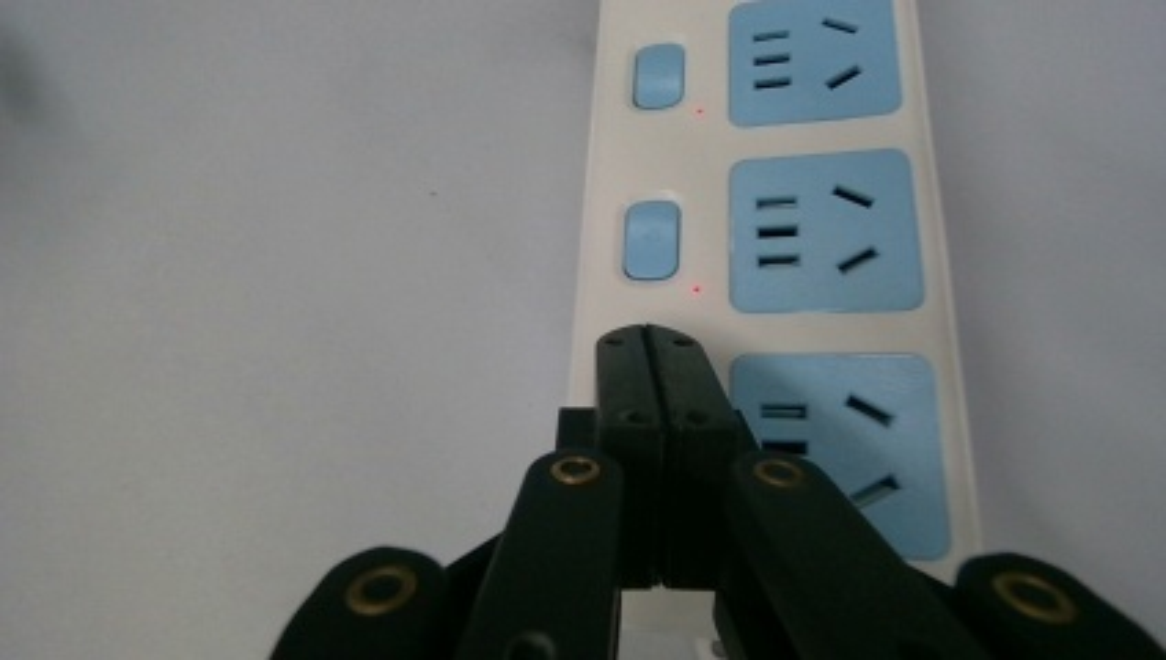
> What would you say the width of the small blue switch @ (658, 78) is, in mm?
11 mm wide.
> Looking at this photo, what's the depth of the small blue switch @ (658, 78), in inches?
Around 5.4 in.
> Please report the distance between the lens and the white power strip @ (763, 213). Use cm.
Estimated at 11.9 cm.
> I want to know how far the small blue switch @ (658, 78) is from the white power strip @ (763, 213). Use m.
~0.042 m
